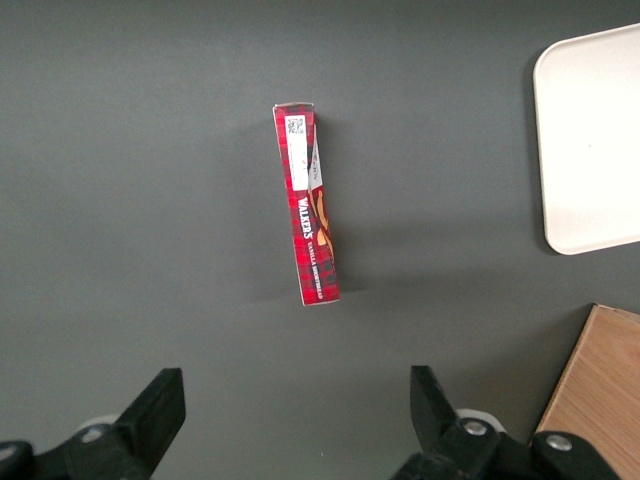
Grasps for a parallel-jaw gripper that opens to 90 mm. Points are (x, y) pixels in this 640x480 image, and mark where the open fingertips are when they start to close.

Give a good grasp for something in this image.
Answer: [[282, 214], [332, 207]]

